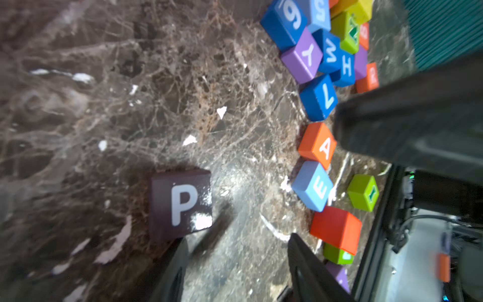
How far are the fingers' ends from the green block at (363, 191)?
168 mm
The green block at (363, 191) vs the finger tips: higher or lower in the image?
higher
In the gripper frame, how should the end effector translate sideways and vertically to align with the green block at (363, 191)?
right by 140 mm, then down by 38 mm
